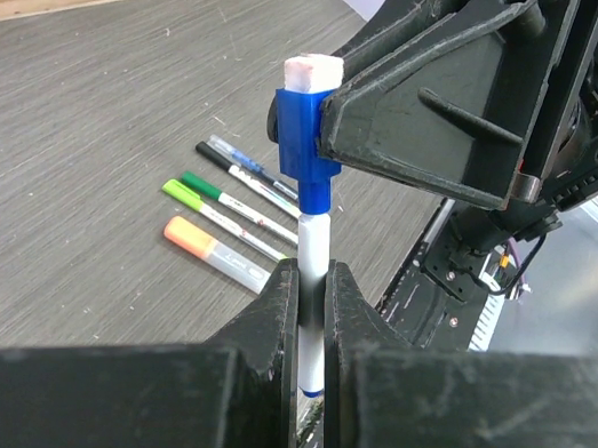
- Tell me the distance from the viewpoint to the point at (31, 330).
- The camera sees the point at (31, 330) at a depth of 340 mm.
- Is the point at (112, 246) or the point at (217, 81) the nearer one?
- The nearer to the camera, of the point at (112, 246) and the point at (217, 81), is the point at (112, 246).
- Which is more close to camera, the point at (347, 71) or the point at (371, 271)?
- The nearer to the camera, of the point at (347, 71) and the point at (371, 271), is the point at (347, 71).
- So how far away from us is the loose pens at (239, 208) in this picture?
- The distance between the lens and the loose pens at (239, 208) is 456 mm.
